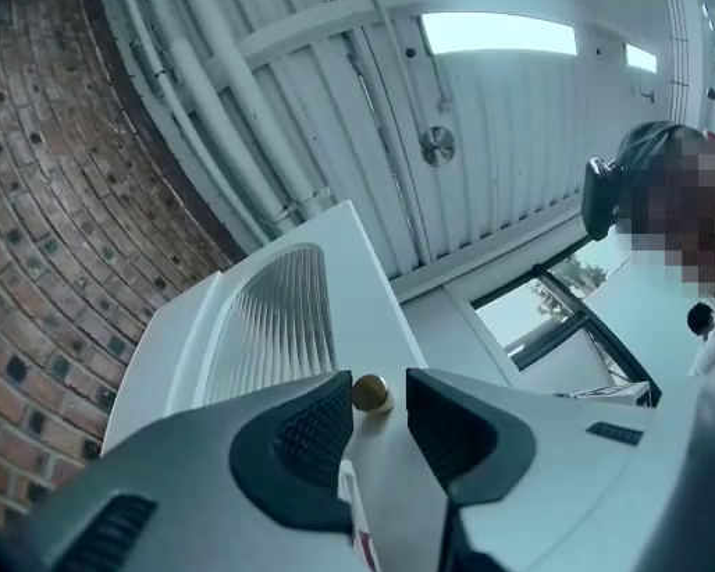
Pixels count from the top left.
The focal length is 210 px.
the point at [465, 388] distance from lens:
6.8cm
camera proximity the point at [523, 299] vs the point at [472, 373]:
the point at [472, 373]
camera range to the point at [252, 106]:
60.5cm
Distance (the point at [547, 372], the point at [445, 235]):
138.6cm
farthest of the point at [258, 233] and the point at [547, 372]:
the point at [547, 372]
